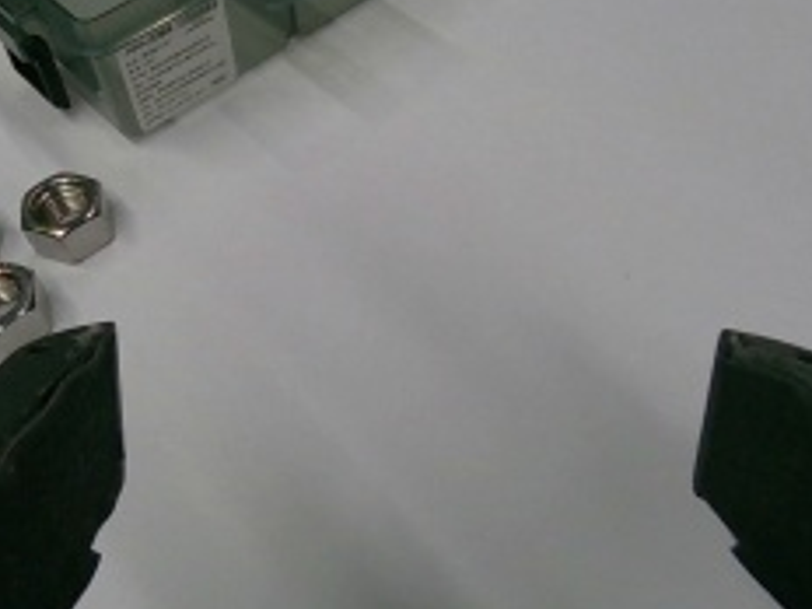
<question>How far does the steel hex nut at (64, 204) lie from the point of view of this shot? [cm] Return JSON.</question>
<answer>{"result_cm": 20.3}</answer>
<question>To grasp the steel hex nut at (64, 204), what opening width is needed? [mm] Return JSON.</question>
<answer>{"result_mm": 22}</answer>
